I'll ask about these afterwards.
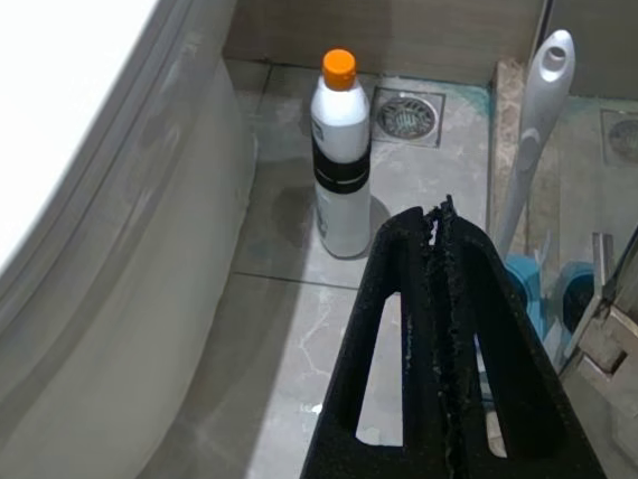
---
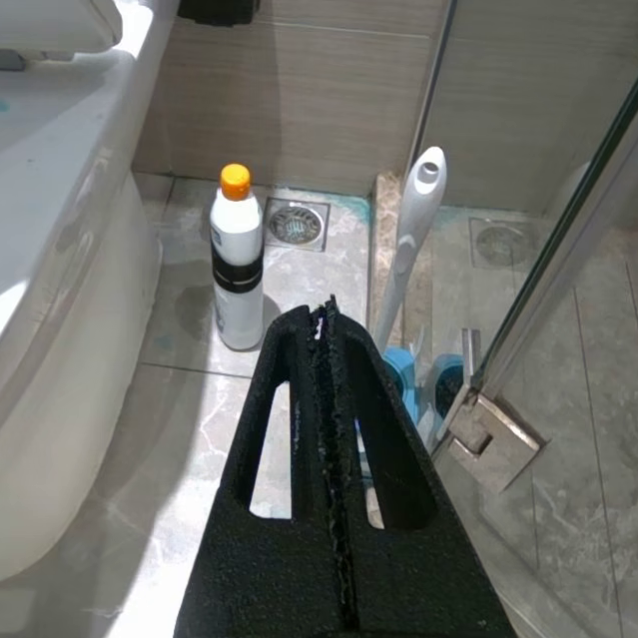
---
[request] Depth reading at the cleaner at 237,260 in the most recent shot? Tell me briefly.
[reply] About 747mm.
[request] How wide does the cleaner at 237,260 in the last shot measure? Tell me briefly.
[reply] Looks like 59mm.
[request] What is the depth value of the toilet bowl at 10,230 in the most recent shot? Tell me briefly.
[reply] Roughly 465mm.
